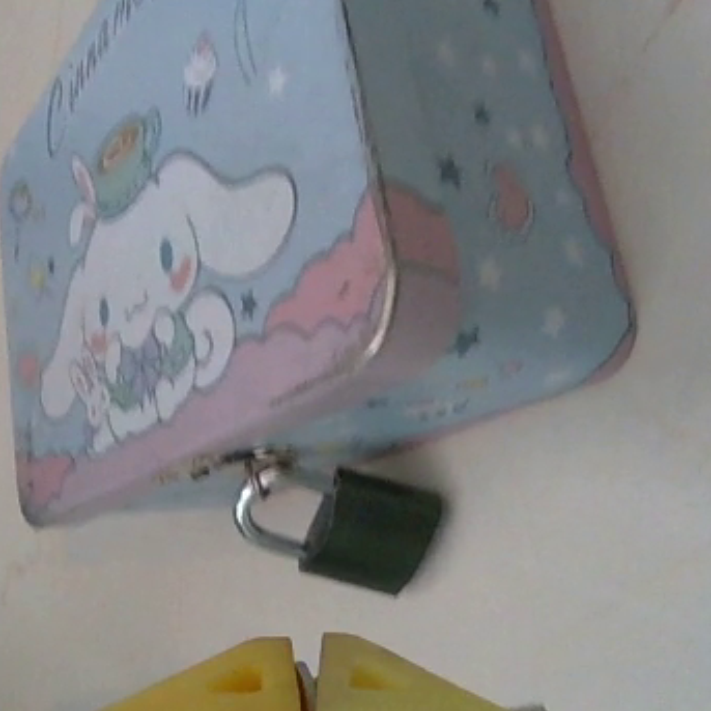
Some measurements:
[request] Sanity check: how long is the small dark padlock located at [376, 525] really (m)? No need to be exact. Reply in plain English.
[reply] From one end to the other, the small dark padlock located at [376, 525] is roughly 0.05 m.
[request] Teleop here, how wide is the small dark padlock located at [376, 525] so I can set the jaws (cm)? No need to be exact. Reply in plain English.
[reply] The estimated width of the small dark padlock located at [376, 525] is 3 cm.
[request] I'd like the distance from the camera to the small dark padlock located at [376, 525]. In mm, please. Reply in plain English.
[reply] Looking through the camera, the small dark padlock located at [376, 525] is about 206 mm away.
